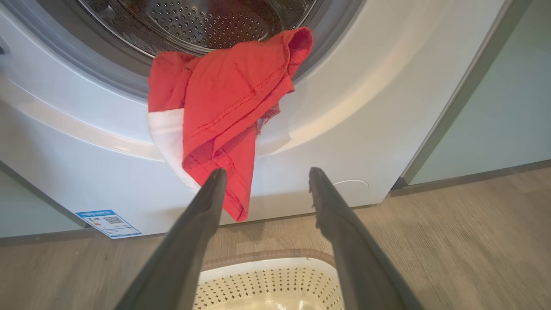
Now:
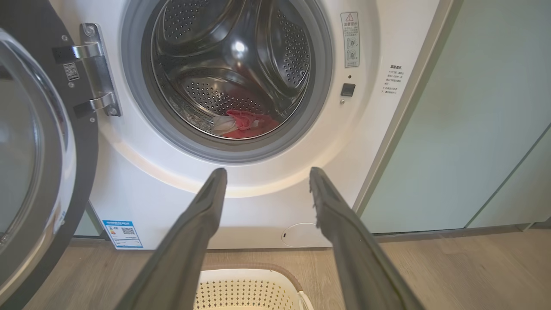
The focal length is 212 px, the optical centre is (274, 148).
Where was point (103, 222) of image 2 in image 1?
[77, 214]
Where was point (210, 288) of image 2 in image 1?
[229, 282]
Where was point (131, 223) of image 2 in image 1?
[111, 211]
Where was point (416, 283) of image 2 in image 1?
[494, 236]
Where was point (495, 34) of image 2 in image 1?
out of view
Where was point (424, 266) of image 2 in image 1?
[499, 212]
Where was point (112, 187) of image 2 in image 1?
[59, 171]
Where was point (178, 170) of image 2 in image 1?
[142, 131]
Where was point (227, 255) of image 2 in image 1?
[247, 228]
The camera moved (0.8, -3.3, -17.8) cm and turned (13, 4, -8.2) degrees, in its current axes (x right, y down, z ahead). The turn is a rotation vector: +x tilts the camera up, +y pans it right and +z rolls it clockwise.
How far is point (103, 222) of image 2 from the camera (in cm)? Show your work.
Match in image 1: (77, 214)
Lens distortion: too large to triangulate
Estimated depth ≈ 49.0 cm
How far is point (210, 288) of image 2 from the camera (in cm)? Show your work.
Match in image 1: (229, 282)
Lens distortion: small
Without the rotation = (229, 282) rotated by (-13, -4, 8.2) degrees = (176, 355)
Disparity in y = 355 - 288 = 67 px
Pixels from centre = 355 - 148 = 207 px
Depth = (focal length × move down - pixels from centre × move ahead) / disparity = (212 × (-3.3) - 207 × (-17.8)) / 67 = (-699.6 - (-3684.6)) / 67 = 2985 / 67 = 44.6 cm
